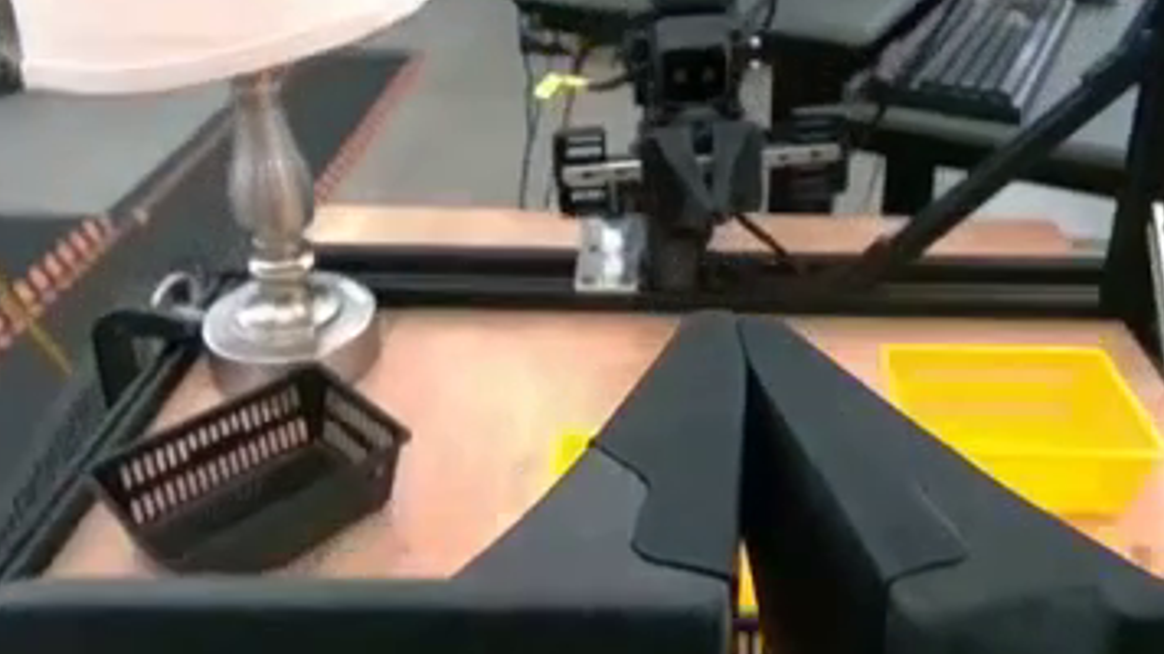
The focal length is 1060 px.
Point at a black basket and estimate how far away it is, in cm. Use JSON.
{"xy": [240, 485], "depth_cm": 64.7}
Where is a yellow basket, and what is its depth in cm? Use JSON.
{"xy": [1031, 407], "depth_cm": 71.3}
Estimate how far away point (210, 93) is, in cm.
377.4
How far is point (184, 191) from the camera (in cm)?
300.8
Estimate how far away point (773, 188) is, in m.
0.671
